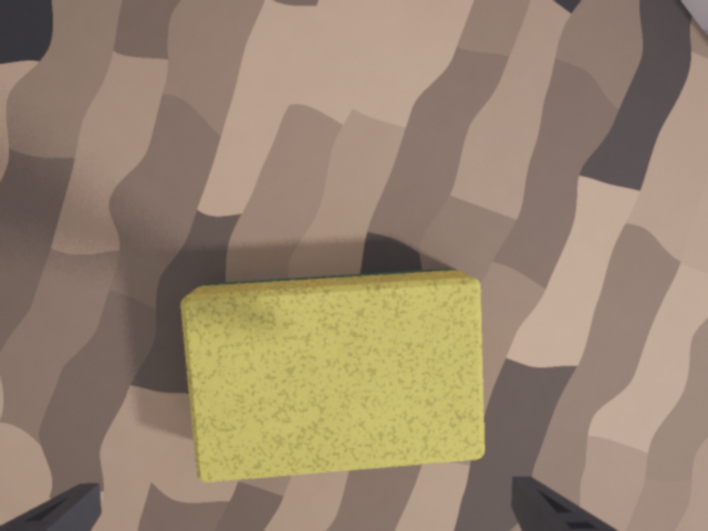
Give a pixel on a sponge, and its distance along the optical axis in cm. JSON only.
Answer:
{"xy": [334, 373], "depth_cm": 19.4}

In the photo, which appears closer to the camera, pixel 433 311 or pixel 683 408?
pixel 433 311

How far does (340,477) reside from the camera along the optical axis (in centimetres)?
23.1

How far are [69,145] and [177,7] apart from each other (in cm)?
6.7

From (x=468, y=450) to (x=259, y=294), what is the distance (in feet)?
0.32

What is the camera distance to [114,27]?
0.669 ft

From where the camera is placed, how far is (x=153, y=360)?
220 millimetres

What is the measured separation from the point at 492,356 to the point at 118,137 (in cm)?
17.6

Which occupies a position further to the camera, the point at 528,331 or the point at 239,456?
the point at 528,331

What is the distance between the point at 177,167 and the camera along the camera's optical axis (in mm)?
211

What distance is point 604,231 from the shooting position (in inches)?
8.92

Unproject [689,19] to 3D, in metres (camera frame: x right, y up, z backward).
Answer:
(0.137, 0.100, -0.219)

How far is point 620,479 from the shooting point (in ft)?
0.79

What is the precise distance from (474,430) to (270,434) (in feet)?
0.25

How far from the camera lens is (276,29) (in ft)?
0.68

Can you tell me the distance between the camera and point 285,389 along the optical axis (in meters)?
0.19

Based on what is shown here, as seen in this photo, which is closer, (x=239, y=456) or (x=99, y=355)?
(x=239, y=456)

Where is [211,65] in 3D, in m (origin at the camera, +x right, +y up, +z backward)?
(-0.055, 0.077, -0.208)
